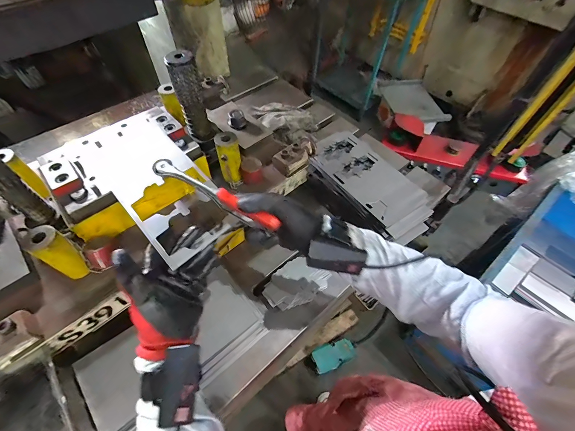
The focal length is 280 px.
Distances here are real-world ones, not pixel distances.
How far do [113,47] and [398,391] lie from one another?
248.0 cm

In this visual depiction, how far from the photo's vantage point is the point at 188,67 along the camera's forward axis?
17.72 inches

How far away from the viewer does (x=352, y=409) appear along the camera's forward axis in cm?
46.2

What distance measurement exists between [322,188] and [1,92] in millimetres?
2144

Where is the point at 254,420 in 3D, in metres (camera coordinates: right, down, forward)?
(-0.142, 0.872, 1.196)

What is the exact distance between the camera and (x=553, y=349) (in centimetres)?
23.5

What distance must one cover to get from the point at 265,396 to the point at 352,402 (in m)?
0.904

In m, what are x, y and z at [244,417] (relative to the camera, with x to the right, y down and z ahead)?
(-0.183, 0.854, 1.189)

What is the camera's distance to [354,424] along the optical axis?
0.424 metres

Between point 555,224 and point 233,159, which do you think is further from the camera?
point 555,224

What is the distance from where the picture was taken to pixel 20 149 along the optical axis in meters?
1.125

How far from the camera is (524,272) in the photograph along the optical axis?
4.216 feet

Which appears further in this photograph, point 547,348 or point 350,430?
point 350,430

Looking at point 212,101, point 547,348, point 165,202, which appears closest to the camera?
point 547,348

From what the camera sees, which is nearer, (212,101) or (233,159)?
(233,159)

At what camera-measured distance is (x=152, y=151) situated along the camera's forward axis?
470mm

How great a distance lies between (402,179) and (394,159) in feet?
0.676

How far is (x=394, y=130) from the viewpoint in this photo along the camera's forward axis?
46.24 inches

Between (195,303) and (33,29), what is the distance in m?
0.340

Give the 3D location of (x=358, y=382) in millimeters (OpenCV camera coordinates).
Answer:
(155, 362, 609)

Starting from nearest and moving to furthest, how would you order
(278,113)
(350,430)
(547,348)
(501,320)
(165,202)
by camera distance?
(547,348), (501,320), (350,430), (165,202), (278,113)

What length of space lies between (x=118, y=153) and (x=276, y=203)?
0.311m

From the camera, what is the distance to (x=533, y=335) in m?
0.251
